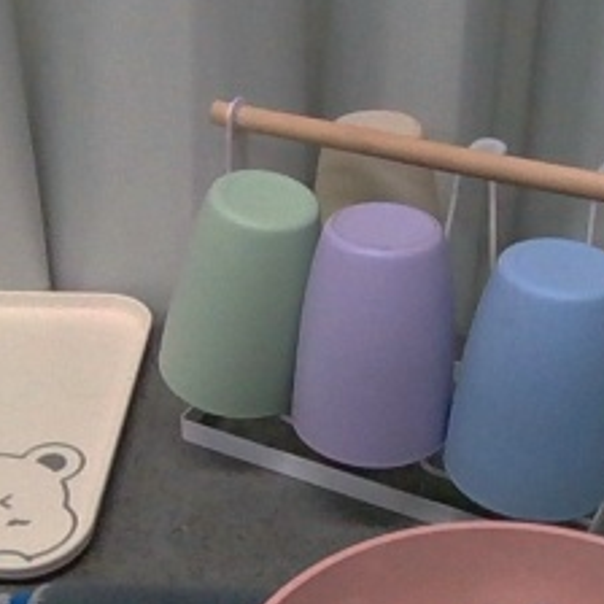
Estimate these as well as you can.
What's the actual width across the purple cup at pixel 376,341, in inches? 2.7 in
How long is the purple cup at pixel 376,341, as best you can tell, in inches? 4.8 in
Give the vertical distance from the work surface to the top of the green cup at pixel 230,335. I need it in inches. 6.4 in
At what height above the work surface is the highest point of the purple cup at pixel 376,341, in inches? 6.4 in
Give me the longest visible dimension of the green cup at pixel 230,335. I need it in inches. 4.8 in
